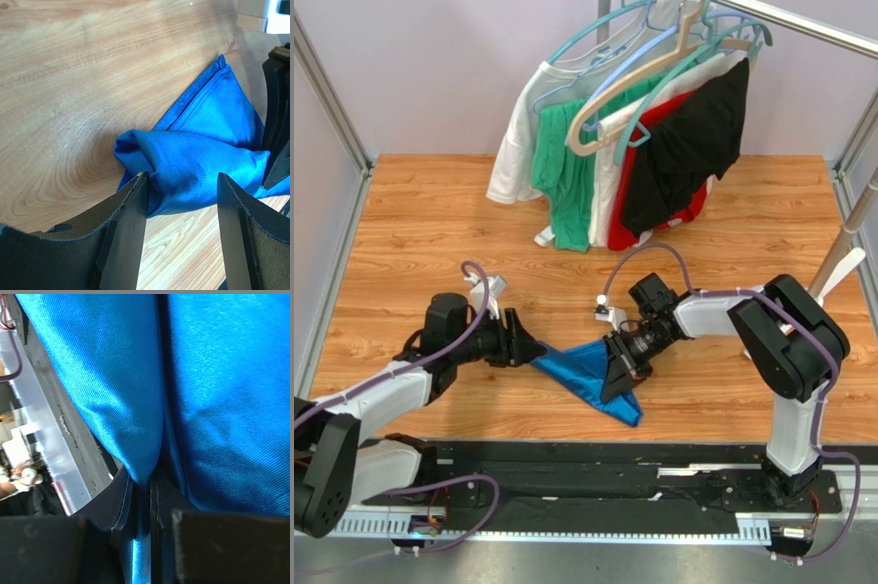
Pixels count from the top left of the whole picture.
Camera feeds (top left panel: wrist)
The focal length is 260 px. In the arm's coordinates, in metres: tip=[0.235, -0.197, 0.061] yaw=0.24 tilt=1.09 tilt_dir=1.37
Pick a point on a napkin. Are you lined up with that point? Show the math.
Napkin: pixel (207, 139)
Spot straight below the gripper: (160, 178)
Error right in the picture ~ 0.061 m
Error up in the picture ~ 0.030 m
Picture right, in the arm's axes = (cos(yaw), sin(yaw)) = (cos(0.24), sin(0.24)) = (0.971, 0.238)
Picture up, in the arm's axes = (-sin(yaw), cos(yaw)) = (-0.238, 0.971)
Move = error right * picture right + error up * picture up = 0.061 * (0.971, 0.238) + 0.030 * (-0.238, 0.971) = (0.052, 0.044) m
Target = tip + move = (0.235, -0.197) + (0.052, 0.044) = (0.287, -0.153) m
Distance to move = sqrt(0.052**2 + 0.044**2) = 0.068 m
Lined up (within 0.02 m)? 0.068 >= 0.02, so no
